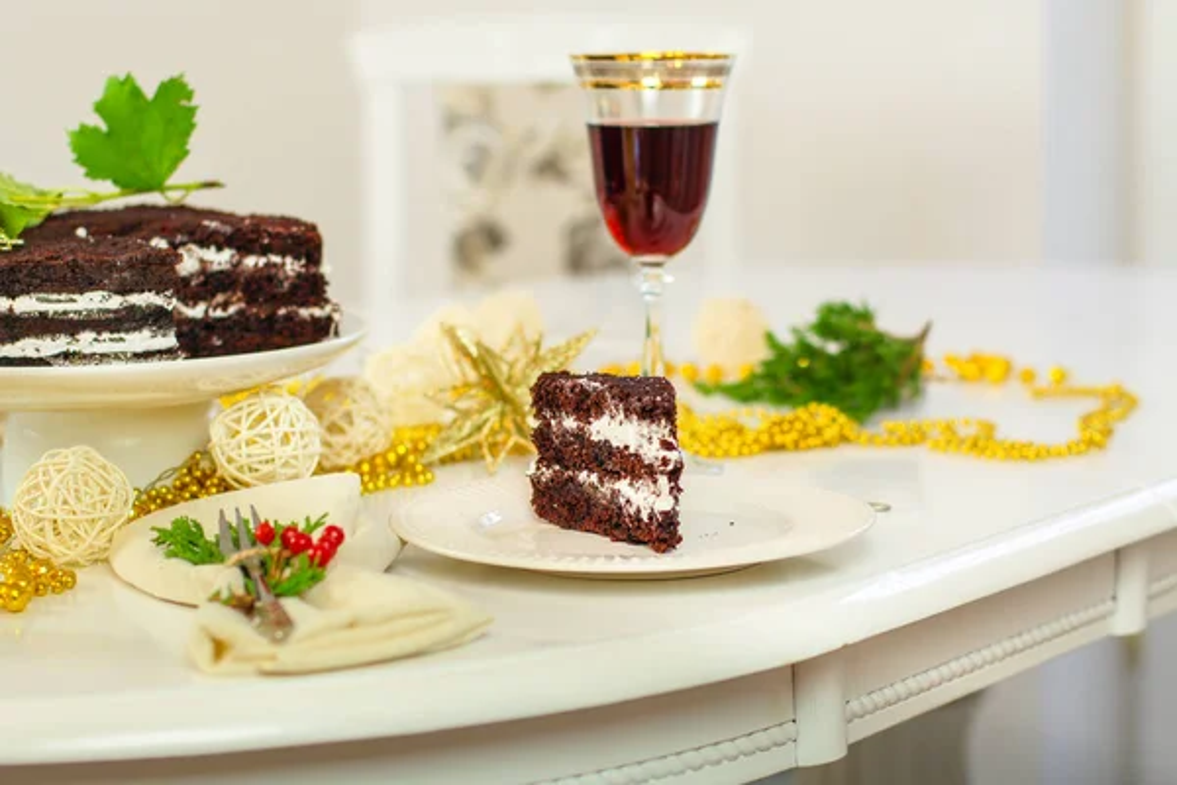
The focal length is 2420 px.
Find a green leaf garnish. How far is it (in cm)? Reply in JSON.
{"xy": [834, 366], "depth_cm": 144.4}
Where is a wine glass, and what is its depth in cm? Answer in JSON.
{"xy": [652, 157], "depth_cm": 124.8}
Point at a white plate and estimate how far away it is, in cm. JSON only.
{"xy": [703, 528], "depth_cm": 109.0}
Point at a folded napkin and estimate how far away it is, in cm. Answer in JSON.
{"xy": [338, 625], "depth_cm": 94.4}
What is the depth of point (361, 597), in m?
0.963
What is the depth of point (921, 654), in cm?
108.4
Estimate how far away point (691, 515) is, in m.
1.112
